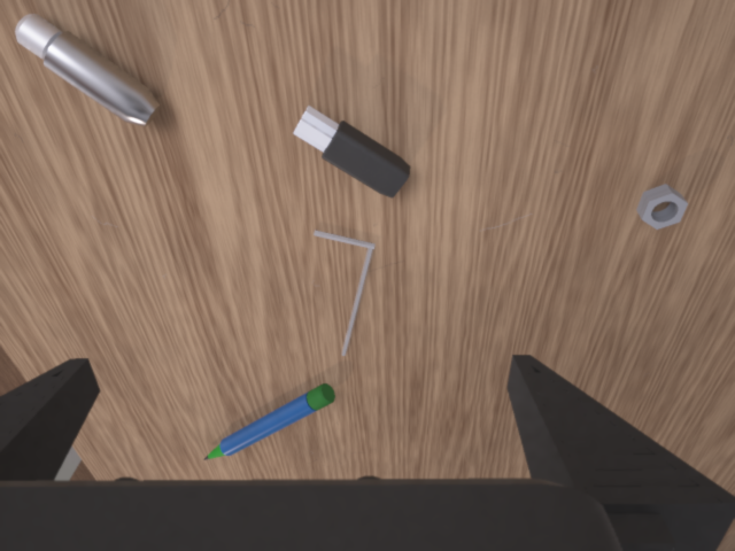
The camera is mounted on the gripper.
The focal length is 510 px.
How far off is the nut at <666, 214> from whoever took this picture?
~9.0 in
Camera-to-hex key at <362, 279> range?
~10.7 in
Depth estimate for the plug at <354, 153>, please.
~8.5 in
